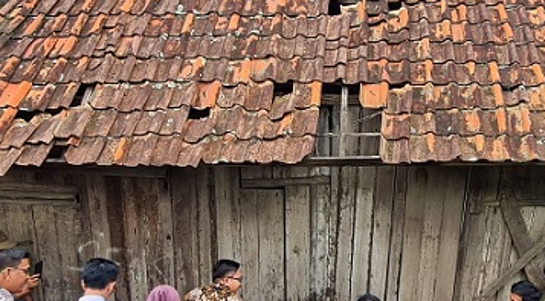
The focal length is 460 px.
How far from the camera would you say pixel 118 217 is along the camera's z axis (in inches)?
197

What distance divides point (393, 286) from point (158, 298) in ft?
8.48

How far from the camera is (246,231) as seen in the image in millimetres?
4911

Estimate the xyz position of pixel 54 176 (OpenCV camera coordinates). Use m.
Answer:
(-2.20, 0.28, 5.00)

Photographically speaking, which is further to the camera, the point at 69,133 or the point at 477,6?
the point at 477,6

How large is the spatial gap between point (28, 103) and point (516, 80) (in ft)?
15.5

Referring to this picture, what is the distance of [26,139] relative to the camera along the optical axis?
4.34m

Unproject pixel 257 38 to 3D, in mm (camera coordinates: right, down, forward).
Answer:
(-133, -1165, 4964)

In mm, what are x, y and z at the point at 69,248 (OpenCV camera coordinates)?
(-2145, 1066, 5175)

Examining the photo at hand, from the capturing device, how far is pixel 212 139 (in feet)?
13.7

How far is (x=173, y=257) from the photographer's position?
199 inches

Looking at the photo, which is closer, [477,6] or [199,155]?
[199,155]

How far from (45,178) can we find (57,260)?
937 millimetres

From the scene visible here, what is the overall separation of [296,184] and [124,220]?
186cm

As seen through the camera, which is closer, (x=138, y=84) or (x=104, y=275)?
(x=104, y=275)

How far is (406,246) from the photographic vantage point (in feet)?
15.6

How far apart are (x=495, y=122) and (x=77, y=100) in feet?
13.2

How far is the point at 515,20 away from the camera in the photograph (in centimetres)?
496

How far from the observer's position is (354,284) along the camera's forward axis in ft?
16.1

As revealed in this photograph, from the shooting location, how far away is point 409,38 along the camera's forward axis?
479 cm

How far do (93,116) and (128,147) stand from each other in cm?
54
